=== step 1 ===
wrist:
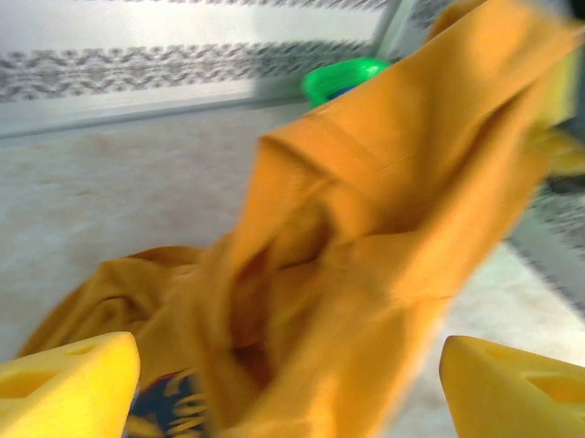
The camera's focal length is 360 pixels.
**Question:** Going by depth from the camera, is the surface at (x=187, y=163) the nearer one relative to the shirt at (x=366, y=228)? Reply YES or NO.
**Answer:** NO

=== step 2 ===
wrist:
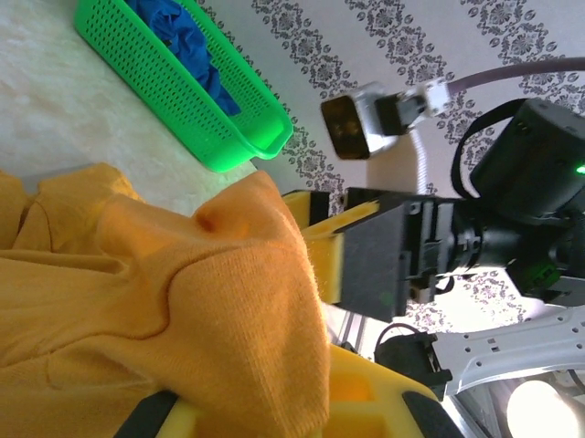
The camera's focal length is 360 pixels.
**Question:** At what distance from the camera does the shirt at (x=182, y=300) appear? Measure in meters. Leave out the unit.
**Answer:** 0.078

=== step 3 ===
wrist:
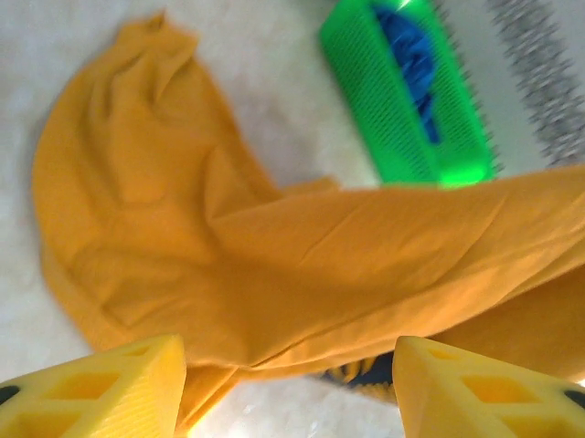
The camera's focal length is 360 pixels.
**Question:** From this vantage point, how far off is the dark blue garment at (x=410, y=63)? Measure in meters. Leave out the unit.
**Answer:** 0.530

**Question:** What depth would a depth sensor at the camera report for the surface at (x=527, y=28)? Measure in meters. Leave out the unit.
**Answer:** 0.574

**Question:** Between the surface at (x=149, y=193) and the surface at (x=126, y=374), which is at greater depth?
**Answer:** surface at (x=149, y=193)

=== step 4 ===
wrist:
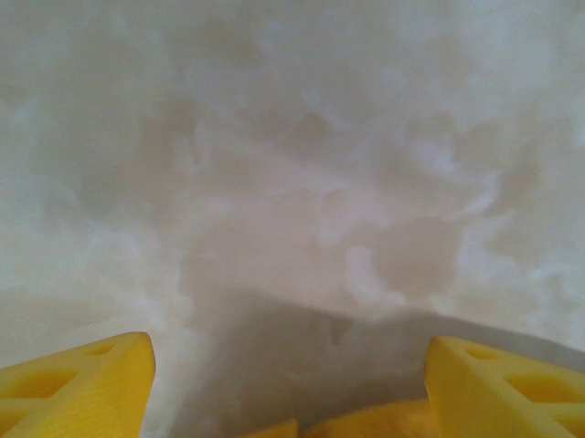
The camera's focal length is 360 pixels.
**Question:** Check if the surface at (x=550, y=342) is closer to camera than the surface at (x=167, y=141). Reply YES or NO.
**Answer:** NO

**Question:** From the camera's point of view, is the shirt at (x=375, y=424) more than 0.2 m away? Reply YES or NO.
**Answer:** NO

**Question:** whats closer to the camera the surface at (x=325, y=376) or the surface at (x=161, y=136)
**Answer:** surface at (x=161, y=136)

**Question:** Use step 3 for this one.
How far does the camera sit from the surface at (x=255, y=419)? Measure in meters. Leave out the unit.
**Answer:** 0.316

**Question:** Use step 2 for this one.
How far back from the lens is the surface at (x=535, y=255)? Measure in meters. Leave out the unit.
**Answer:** 0.240

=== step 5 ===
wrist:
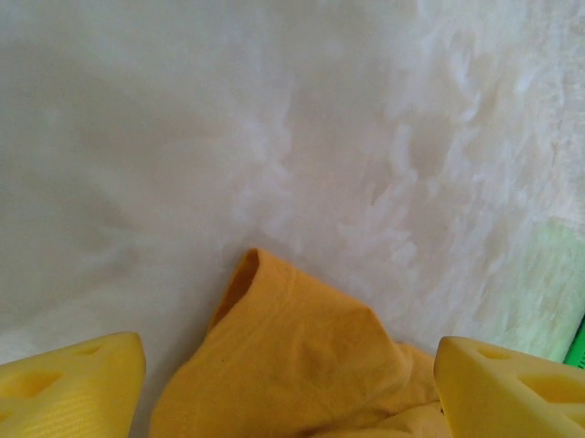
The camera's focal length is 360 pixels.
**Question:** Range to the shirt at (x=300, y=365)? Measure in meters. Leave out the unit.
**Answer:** 0.168

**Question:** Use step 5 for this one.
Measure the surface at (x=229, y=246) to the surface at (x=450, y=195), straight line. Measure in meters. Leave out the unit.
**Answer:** 0.148

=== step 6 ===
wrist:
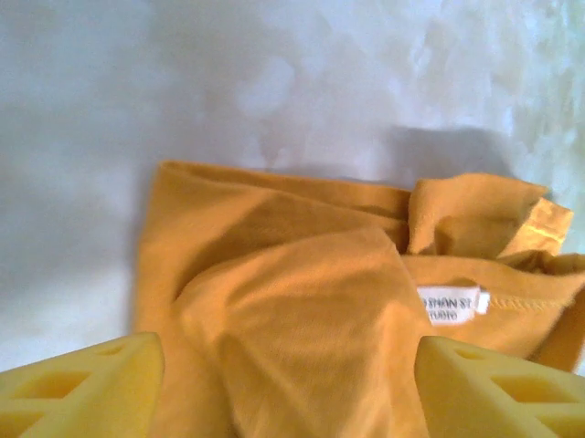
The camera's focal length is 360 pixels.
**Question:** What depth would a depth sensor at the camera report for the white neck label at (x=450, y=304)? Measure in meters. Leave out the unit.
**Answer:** 0.158

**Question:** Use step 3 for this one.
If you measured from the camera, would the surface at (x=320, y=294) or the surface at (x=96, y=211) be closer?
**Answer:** surface at (x=320, y=294)

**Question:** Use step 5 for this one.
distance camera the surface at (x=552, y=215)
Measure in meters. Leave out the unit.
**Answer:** 0.334

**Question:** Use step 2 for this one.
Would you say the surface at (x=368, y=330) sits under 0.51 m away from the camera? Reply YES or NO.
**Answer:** NO

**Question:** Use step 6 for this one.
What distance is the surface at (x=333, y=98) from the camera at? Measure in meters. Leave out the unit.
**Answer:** 0.145

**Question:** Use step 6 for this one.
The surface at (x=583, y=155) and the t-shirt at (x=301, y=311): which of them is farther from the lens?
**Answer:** surface at (x=583, y=155)

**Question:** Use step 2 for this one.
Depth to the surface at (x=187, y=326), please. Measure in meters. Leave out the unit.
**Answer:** 0.078

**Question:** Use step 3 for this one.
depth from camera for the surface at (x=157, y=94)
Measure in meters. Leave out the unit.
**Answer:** 0.297

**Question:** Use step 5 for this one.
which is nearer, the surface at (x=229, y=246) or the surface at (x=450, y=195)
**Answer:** surface at (x=229, y=246)

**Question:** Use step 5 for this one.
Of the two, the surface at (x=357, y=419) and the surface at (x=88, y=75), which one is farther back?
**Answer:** surface at (x=357, y=419)

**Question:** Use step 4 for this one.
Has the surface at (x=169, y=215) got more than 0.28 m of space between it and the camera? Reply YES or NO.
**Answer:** NO

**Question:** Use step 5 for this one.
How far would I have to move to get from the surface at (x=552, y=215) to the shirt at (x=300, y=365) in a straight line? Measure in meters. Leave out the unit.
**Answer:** 0.303

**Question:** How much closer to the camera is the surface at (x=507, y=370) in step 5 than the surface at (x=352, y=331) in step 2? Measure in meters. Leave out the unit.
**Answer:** 0.565

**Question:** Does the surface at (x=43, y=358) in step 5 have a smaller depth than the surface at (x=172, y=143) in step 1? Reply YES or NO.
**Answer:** YES

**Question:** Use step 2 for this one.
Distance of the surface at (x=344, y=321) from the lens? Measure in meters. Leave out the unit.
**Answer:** 0.634

